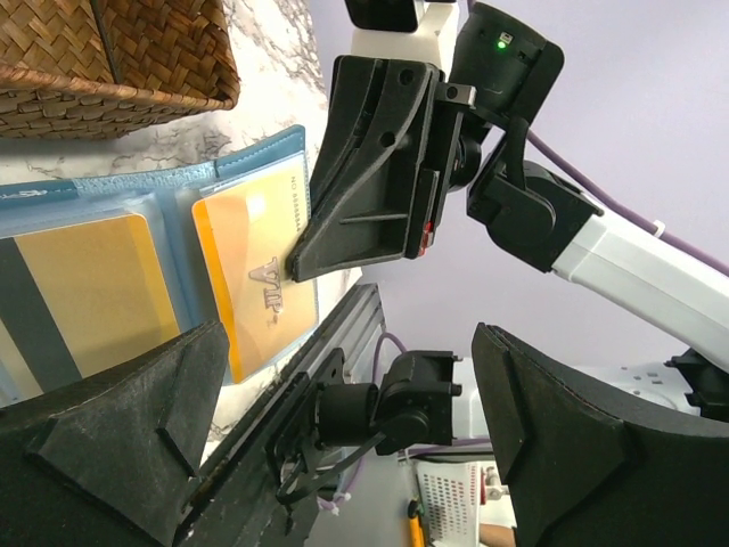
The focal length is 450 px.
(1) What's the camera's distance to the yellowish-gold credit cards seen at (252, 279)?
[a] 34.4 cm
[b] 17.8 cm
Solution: [b]
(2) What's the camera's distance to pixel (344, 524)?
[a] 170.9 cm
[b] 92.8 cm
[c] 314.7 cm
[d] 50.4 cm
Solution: [d]
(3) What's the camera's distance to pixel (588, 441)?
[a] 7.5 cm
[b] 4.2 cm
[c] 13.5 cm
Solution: [a]
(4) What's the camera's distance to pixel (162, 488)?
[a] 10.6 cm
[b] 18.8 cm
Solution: [a]
